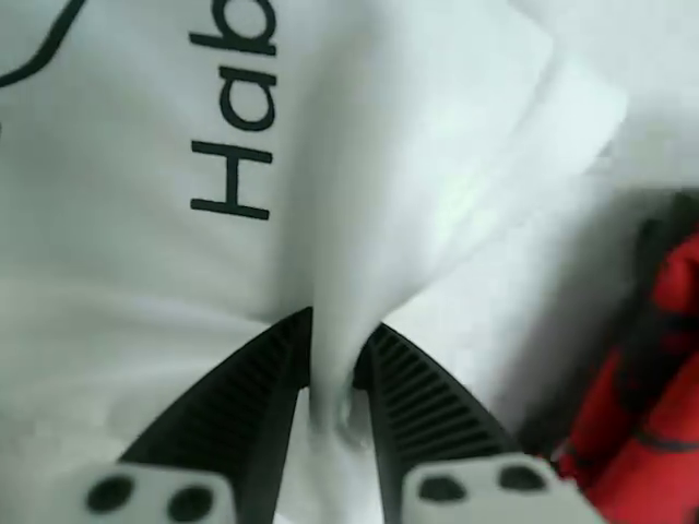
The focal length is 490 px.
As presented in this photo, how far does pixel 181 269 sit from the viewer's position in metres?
0.147

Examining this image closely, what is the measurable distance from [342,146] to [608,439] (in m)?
0.106

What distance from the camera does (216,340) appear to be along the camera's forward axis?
0.517 ft

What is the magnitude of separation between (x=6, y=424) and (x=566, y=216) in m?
0.202

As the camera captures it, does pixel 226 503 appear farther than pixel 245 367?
No

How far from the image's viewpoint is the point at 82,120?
0.426ft

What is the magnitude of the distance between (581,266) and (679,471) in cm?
5.7

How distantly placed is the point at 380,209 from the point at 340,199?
0.011 metres

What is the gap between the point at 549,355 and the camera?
0.158m

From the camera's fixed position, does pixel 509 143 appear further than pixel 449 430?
Yes

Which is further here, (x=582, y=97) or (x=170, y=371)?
(x=170, y=371)

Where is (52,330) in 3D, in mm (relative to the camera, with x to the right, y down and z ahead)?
(-98, 22, 159)

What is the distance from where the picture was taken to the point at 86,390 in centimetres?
16.9

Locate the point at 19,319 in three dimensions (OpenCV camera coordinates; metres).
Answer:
(-0.108, 0.018, 0.157)

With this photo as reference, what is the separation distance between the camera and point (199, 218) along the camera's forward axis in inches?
5.49

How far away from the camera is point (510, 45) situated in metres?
0.114

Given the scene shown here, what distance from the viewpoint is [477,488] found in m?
0.073

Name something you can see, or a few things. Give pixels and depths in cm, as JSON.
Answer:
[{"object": "red shirt", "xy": [643, 404], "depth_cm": 12.6}]
